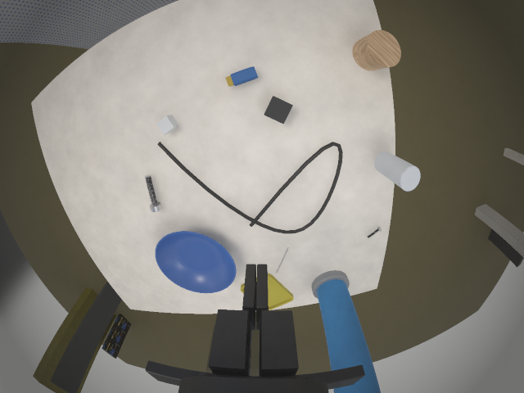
[request] For this frame, decide whether the end effector is aligned with the block seen at (278,110) to within 4 centimetres.
[reply] no
[request] The plug: left or right of the hand?
[reply] From what I can see, left.
[request] Check which is nearer my gripper tips — the bowl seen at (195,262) or the cylinder seen at (398,170).
[reply] That would be the cylinder.
[request] how far left-right is the bolt seen at (155,202) relative to the hand
No need to be exact.
[reply] About 19 centimetres to the left.
[request] The block seen at (167,124) right of the gripper?
[reply] no
